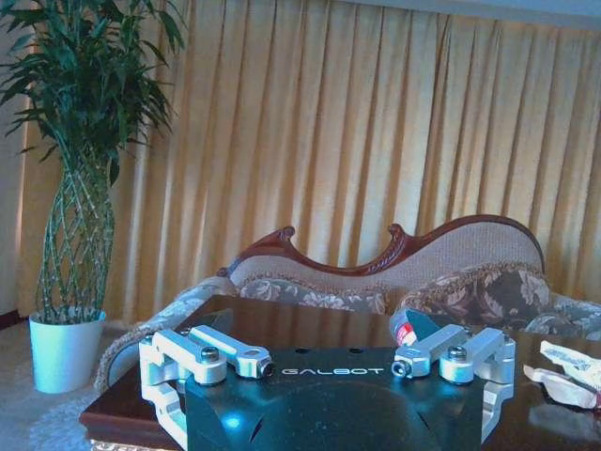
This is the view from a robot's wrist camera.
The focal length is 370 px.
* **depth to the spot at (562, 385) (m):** 0.489
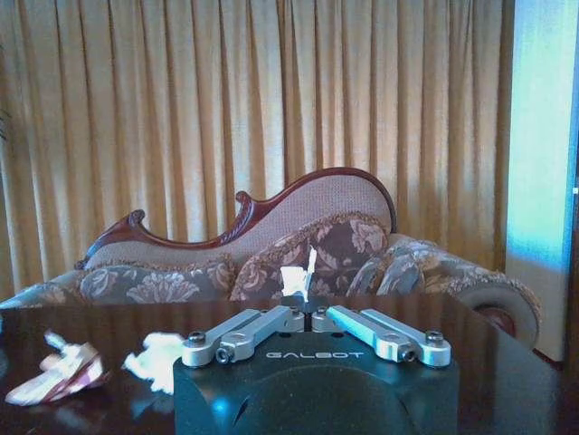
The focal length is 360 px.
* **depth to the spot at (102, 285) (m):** 1.580
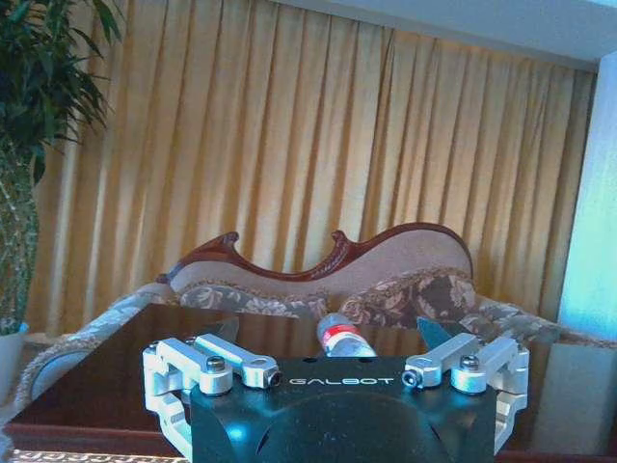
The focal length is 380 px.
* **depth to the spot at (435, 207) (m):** 2.697
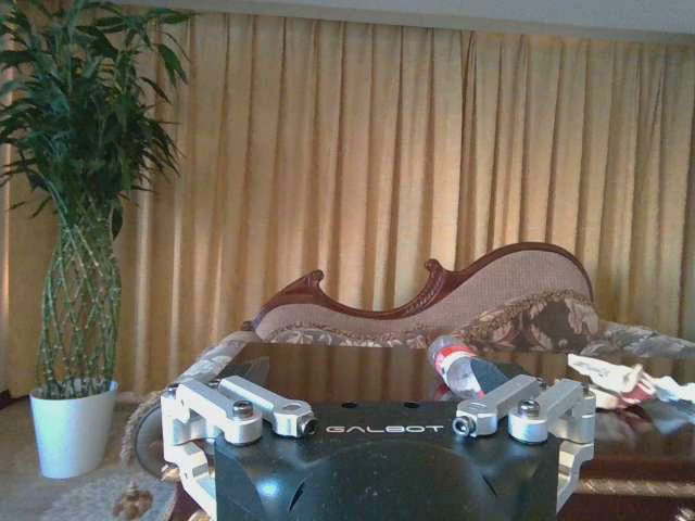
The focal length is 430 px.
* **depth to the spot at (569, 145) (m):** 2.630
